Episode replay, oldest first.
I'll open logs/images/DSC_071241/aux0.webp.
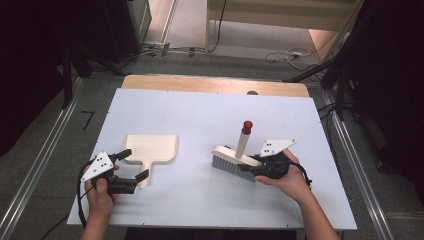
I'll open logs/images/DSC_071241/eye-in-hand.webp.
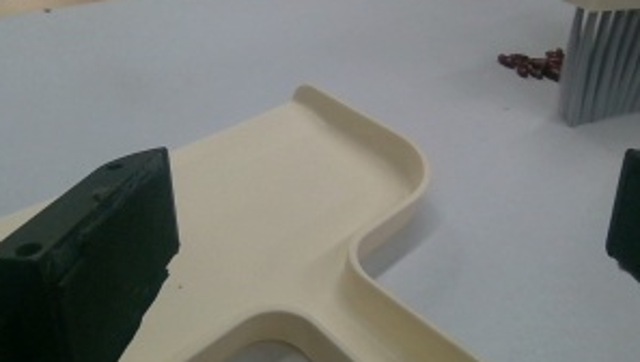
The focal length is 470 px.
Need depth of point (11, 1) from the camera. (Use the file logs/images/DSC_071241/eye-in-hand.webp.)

0.381 metres.

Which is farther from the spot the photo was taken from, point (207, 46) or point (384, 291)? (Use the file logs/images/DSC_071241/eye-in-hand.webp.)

Point (207, 46).

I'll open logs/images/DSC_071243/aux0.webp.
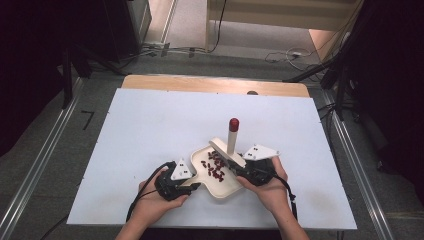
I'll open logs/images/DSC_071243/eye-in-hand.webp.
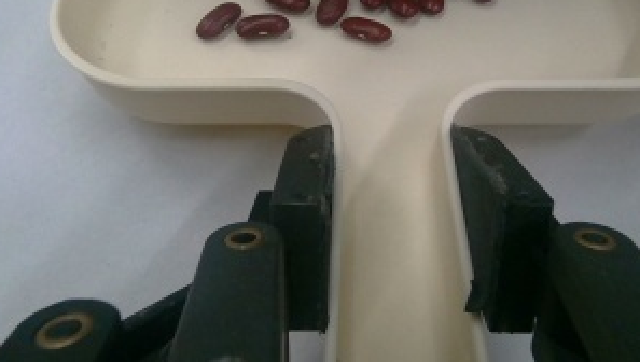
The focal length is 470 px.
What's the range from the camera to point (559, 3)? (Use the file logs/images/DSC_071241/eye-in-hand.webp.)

0.458 metres.

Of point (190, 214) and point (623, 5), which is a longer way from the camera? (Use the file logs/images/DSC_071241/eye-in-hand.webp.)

Point (623, 5).

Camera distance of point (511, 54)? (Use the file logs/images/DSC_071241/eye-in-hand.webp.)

0.332 metres.

